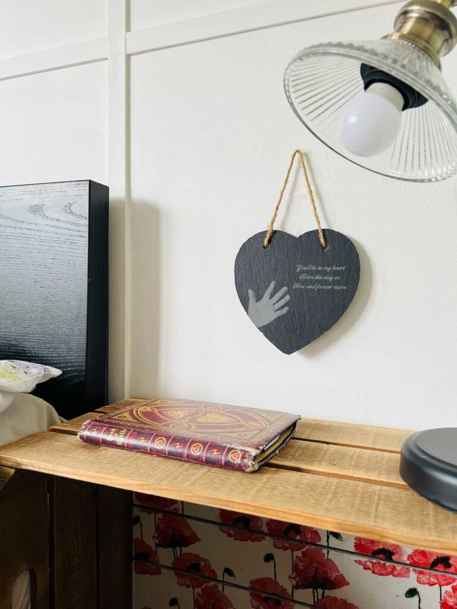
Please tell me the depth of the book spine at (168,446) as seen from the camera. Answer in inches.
25.0in.
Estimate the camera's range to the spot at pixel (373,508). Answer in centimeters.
55.6cm.
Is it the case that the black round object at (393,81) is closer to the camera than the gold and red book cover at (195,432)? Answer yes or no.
Yes.
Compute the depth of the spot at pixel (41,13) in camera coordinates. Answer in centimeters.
87.8cm.
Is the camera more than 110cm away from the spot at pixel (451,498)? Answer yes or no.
No.
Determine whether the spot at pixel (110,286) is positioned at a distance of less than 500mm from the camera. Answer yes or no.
No.
